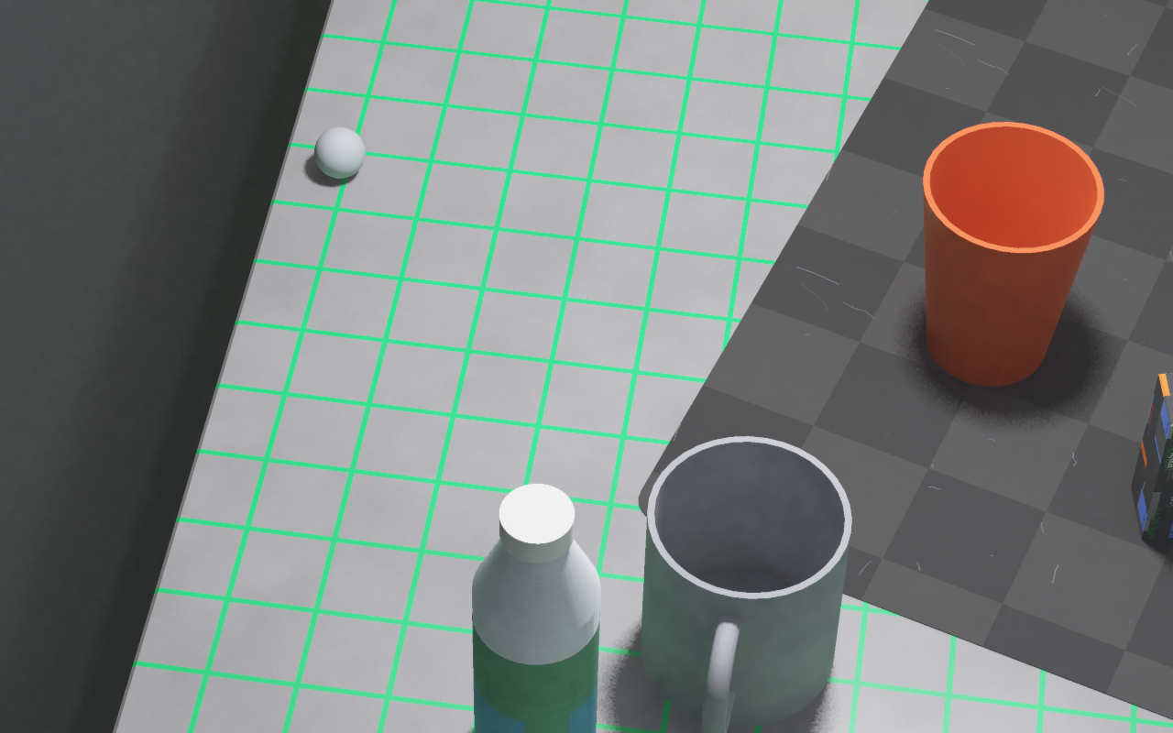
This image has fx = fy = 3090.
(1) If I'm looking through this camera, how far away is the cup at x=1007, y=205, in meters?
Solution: Around 1.48 metres
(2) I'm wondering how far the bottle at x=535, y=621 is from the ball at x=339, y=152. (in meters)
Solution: Around 0.39 metres
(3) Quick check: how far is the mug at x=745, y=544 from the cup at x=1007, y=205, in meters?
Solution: Around 0.22 metres
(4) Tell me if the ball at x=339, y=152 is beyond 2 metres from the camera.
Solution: No
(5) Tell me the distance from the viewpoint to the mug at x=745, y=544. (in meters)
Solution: Around 1.40 metres
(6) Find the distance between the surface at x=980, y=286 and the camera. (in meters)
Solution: Around 1.43 metres
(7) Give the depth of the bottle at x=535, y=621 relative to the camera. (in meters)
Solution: Around 1.25 metres
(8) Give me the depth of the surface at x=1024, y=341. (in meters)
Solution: Around 1.46 metres
